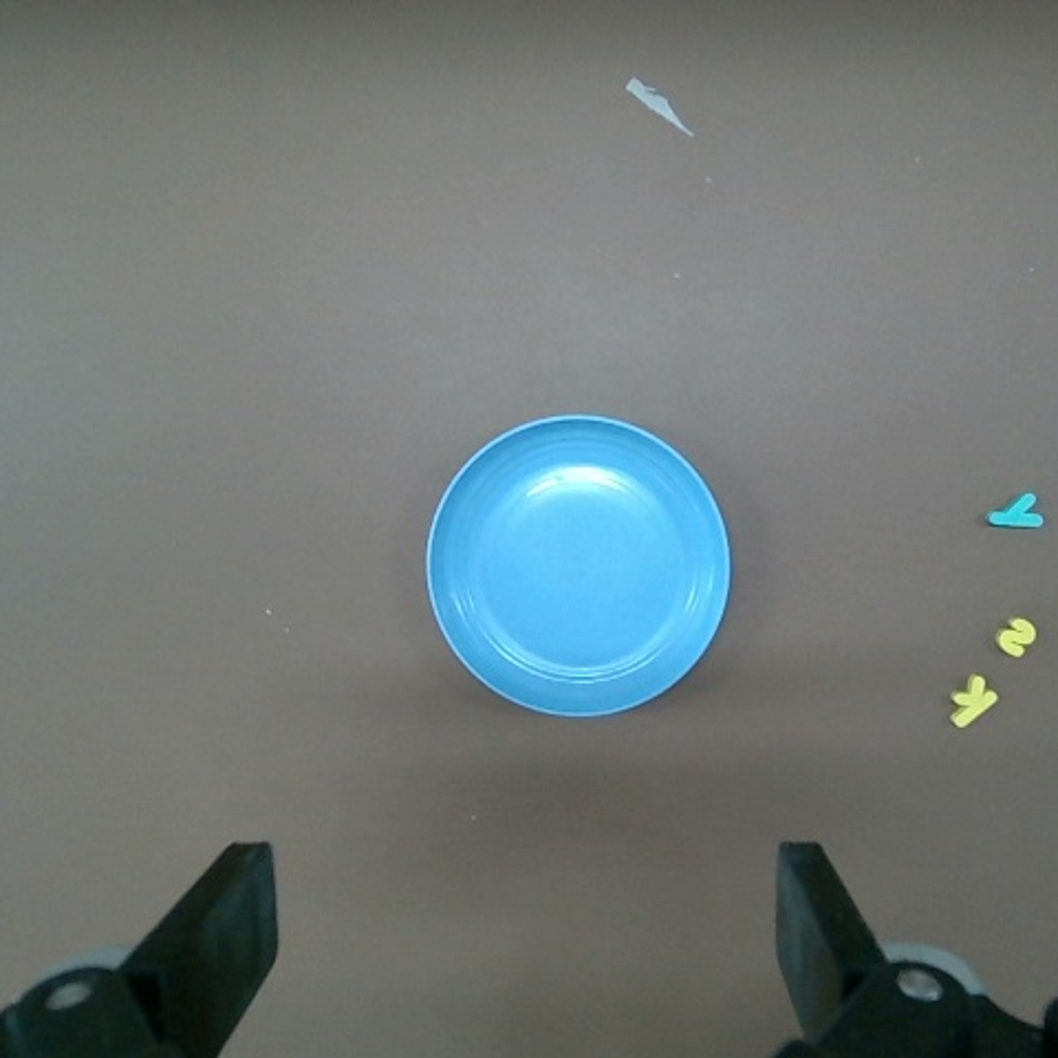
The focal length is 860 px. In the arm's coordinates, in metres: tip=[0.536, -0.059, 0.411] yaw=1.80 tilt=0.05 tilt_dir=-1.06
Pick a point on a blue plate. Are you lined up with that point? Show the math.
Blue plate: at (578, 567)
Where the gripper would land: (599, 568)
Gap right in the picture ≈ -0.014 m
Gap up in the picture ≈ 0.000 m
Picture right, in the arm's axes = (cos(yaw), sin(yaw)) = (cos(1.80), sin(1.80)) = (-0.227, 0.974)
Picture up, in the arm's axes = (-sin(yaw), cos(yaw)) = (-0.974, -0.227)
Move = gap right · picture right + gap up · picture up = -0.014 · (-0.227, 0.974) + 0.000 · (-0.974, -0.227) = (0.003, -0.014) m
Target = tip + move = (0.536, -0.059) + (0.003, -0.014) = (0.539, -0.073) m
Distance to move = √(0.003² + (-0.014)²) = 0.014 m
Lined up (within 0.02 m)? 0.014 < 0.02, so yes
